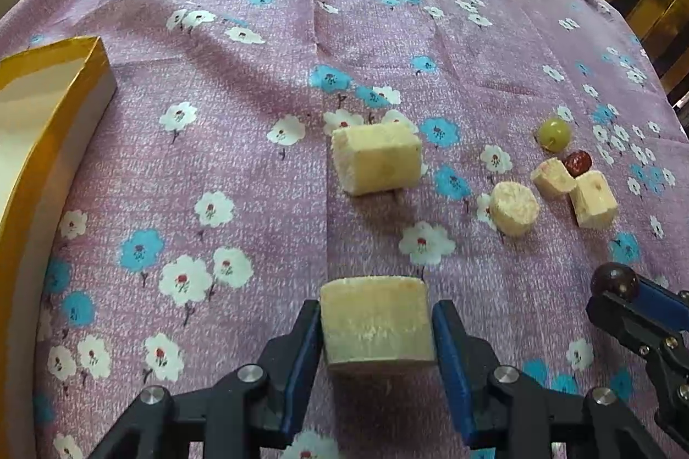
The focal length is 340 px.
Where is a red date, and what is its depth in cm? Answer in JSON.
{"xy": [578, 162], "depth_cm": 19.9}
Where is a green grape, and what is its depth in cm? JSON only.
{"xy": [554, 133], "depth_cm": 20.6}
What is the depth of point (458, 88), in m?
0.21
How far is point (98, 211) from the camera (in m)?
0.13
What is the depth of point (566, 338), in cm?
15.8
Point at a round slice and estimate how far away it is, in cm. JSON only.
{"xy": [514, 207], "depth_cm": 17.3}
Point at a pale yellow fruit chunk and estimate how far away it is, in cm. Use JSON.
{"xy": [375, 321], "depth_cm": 9.8}
